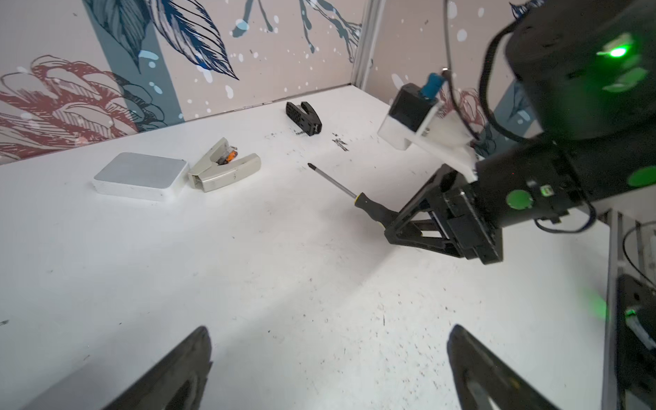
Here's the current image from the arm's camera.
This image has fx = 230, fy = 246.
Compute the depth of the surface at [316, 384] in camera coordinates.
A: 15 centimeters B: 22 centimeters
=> B
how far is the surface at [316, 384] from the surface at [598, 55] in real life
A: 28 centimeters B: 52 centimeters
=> A
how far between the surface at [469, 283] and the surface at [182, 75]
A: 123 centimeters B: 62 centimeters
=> B
